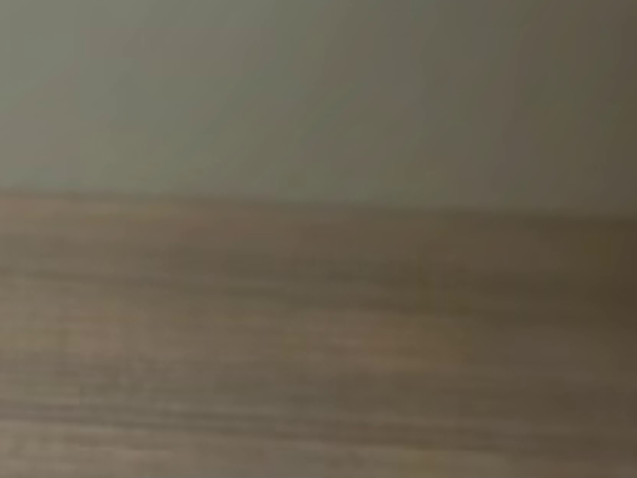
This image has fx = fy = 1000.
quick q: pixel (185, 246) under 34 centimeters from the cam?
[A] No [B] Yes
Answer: [A] No
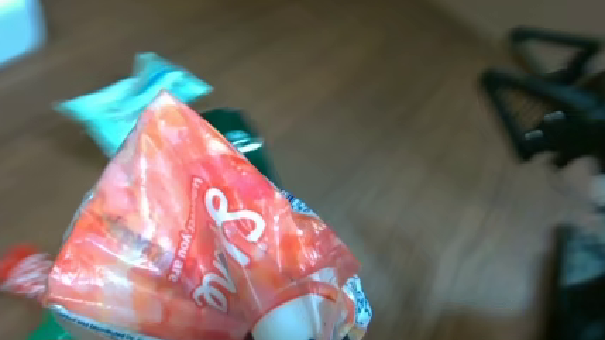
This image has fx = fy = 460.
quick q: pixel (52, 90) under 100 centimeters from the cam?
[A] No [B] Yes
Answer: [B] Yes
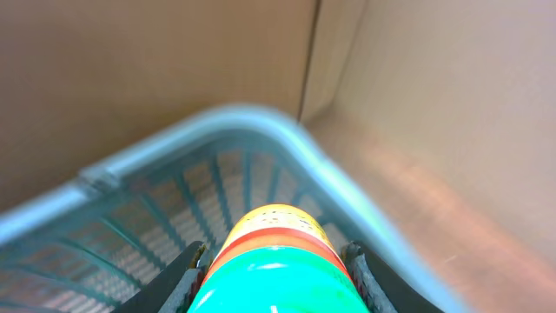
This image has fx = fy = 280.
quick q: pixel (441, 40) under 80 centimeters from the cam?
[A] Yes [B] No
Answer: [A] Yes
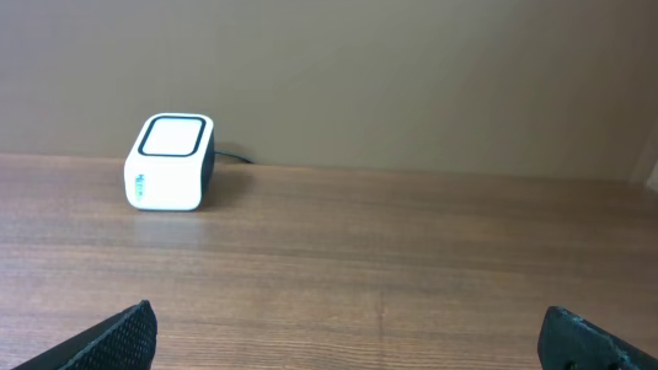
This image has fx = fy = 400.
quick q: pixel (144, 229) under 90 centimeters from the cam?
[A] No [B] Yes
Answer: [B] Yes
